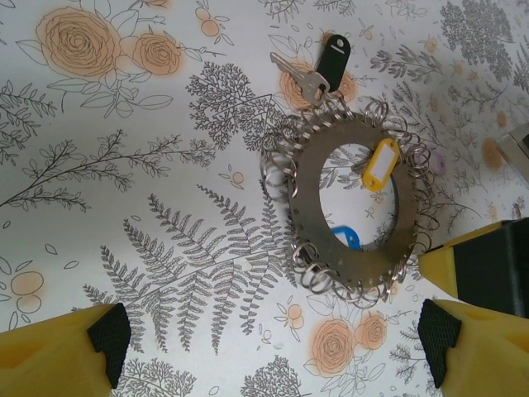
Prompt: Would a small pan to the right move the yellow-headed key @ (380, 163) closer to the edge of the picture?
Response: No.

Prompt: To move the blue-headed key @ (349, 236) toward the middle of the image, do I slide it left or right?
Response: Left.

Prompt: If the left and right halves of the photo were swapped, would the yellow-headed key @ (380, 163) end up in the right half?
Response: No.

